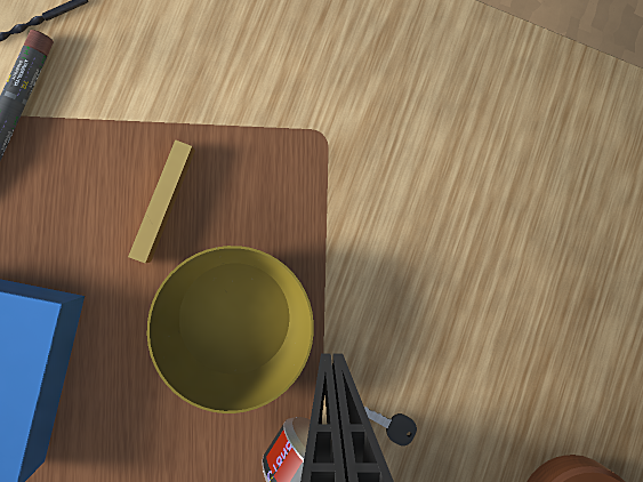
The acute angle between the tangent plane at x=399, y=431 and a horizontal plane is 0°.
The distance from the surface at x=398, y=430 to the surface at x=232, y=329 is 6.0 inches.
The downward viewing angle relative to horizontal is 82°.
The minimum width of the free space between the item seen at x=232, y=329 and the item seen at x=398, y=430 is 2.9 inches.
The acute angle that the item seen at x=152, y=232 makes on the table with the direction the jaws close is 69°.
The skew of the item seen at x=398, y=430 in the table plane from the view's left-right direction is 30°.
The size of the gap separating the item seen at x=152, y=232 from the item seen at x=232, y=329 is 1.0 inches.
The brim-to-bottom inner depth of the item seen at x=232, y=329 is 1.5 inches.
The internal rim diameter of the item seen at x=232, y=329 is 4.3 inches.
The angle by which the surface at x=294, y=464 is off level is 51°.
